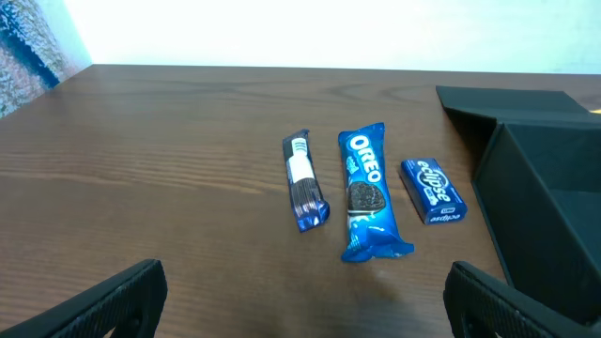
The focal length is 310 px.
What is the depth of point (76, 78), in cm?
59.5
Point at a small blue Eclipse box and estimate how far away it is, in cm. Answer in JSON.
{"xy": [441, 207], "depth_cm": 28.5}
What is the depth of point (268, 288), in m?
0.25
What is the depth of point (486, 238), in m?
0.28
